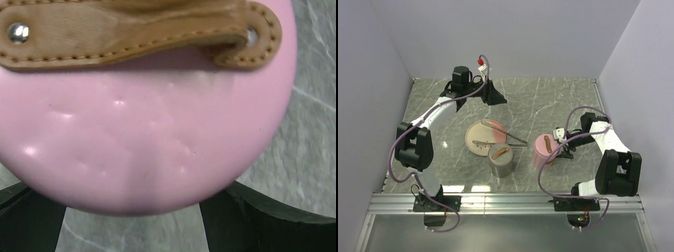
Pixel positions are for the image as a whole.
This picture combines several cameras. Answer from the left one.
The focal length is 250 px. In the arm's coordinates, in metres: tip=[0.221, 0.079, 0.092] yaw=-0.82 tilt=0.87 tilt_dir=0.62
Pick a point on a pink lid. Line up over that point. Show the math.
Pink lid: pixel (124, 124)
Where the gripper would land: (132, 166)
Error right in the image ≈ -0.010 m
Error up in the image ≈ 0.022 m
Image right, in the arm's axes = (cos(yaw), sin(yaw)) = (cos(-0.82), sin(-0.82)) = (0.682, -0.731)
Image up, in the arm's axes = (-sin(yaw), cos(yaw)) = (0.731, 0.682)
Move = error right × image right + error up × image up = -0.010 × (0.682, -0.731) + 0.022 × (0.731, 0.682) = (0.009, 0.022) m
Target = tip + move = (0.221, 0.079) + (0.009, 0.022) = (0.230, 0.101) m
Length of the move = √(0.009² + 0.022²) = 0.024 m
Lined up before moving (within 0.02 m)? 0.024 ≥ 0.02, so no
